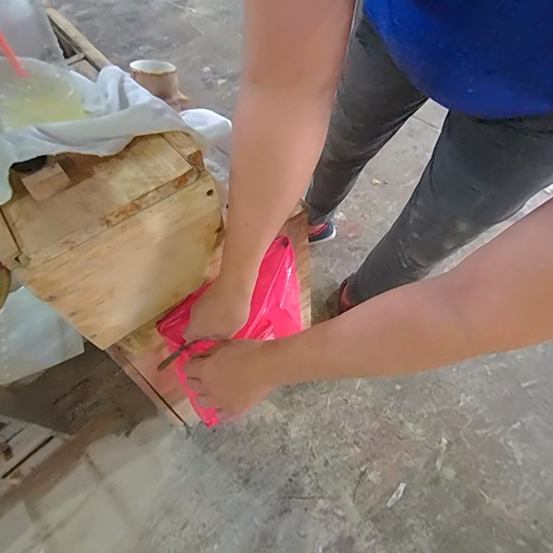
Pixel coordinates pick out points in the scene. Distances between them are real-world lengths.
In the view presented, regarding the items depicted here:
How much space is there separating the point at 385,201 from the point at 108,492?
117.3 cm

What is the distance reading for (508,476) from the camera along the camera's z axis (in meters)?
0.851

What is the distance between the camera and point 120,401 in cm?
92.0

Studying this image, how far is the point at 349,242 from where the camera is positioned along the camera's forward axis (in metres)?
1.194

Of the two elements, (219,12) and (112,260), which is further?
(219,12)

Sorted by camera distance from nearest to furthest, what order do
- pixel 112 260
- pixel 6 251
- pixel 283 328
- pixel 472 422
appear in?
pixel 6 251, pixel 112 260, pixel 283 328, pixel 472 422

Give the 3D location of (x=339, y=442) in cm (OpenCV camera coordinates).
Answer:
(15.1, 40.0, 88.6)

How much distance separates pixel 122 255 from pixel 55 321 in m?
0.628

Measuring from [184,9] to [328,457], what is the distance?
2.515 meters

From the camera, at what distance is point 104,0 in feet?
6.857

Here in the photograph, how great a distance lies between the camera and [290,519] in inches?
31.79

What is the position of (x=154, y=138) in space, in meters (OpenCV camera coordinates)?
(-0.119, -0.135, 0.334)

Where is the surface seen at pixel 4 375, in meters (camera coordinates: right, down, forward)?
(-0.581, 0.211, 0.746)

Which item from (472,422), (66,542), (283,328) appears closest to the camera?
(283,328)

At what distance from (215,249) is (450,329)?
26.1 cm

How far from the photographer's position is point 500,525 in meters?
0.807

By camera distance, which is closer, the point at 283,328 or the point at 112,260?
the point at 112,260

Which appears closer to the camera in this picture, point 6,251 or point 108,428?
point 6,251

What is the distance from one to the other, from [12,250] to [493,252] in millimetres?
362

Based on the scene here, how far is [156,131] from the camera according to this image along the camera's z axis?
330 mm

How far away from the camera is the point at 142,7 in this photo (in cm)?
207.5

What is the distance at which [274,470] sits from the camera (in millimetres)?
854

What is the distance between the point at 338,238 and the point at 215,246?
33.07 inches
